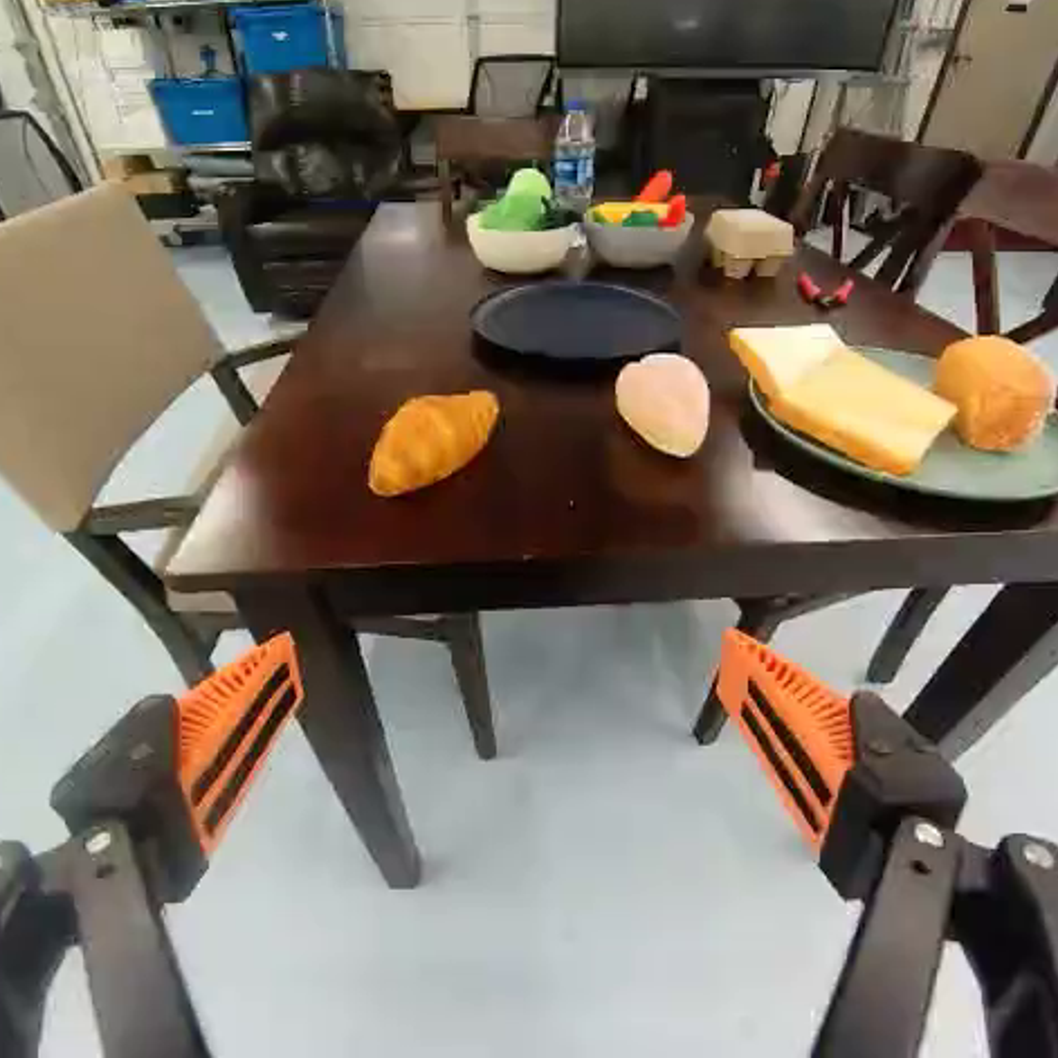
Input: To narrow the gap between the pale bun and the golden croissant by nudging only the golden croissant, which side of the golden croissant do you touch, left or right, in the camera's view?
Output: Left
Input: Gust hitting the pale bun on its centre-facing side: would it move left or right in the photo?
Output: Right
